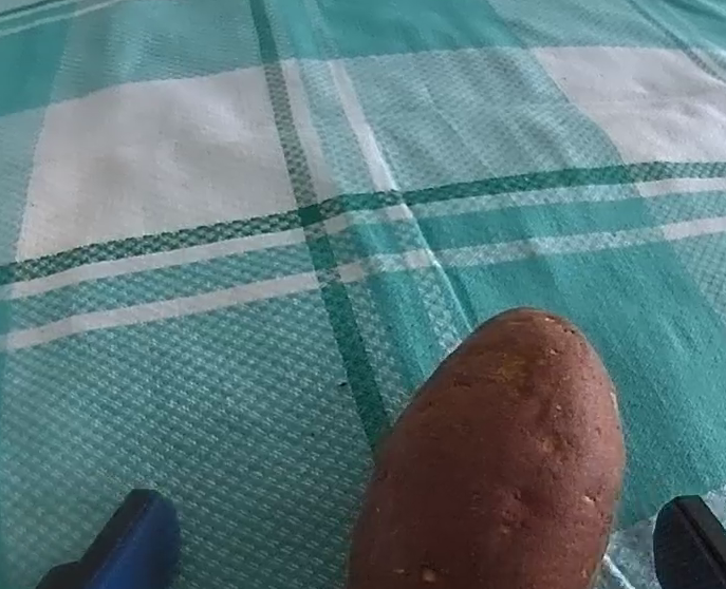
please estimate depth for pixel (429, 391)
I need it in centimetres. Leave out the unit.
10.3
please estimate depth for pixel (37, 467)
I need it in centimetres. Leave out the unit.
12.1
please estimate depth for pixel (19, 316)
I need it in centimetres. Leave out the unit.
14.6
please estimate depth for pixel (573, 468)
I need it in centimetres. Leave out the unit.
8.8
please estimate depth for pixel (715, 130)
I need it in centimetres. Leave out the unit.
20.7
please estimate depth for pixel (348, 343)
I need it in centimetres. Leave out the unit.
14.4
